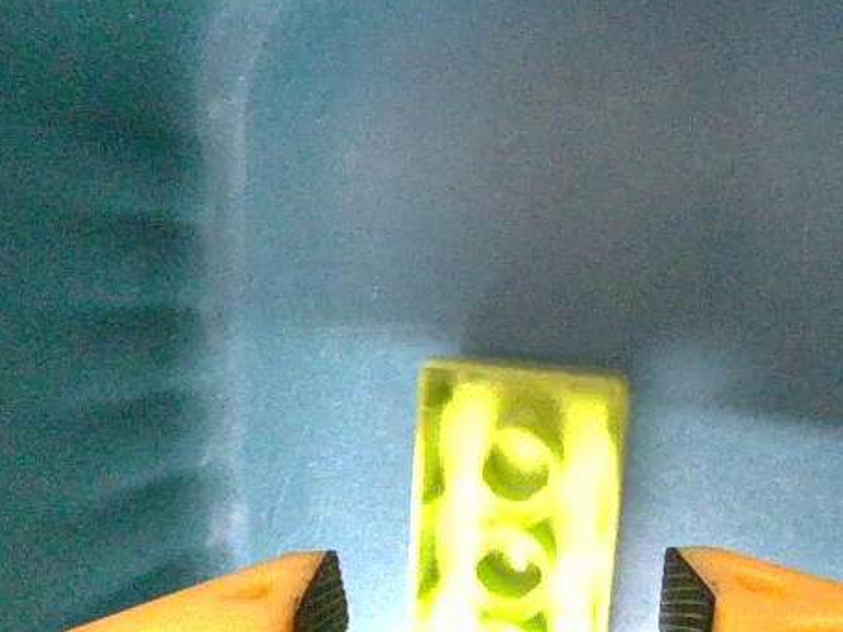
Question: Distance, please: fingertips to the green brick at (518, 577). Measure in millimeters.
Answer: 22 millimetres

